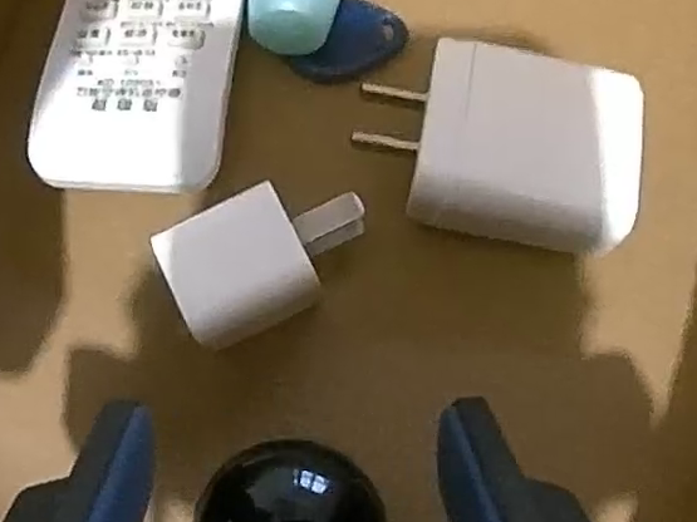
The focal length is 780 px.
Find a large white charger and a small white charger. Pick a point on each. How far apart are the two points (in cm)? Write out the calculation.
Large white charger: pixel (533, 158), depth: about 16.2 cm
Small white charger: pixel (237, 271), depth: about 15.9 cm
Difference in the image plane: about 6.7 cm
Depth difference = 16.2 - 15.9 = 0.3 cm
Distance = sqrt(difference in the image plane^2 + depth difference^2) = sqrt(6.7^2 + 0.3^2) = 6.7 cm
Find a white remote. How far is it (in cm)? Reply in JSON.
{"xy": [162, 3], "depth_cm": 18.5}
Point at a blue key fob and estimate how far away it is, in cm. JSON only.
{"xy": [357, 50], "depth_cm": 19.6}
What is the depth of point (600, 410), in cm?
17.1
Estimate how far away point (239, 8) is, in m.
0.185
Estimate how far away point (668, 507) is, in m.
0.162
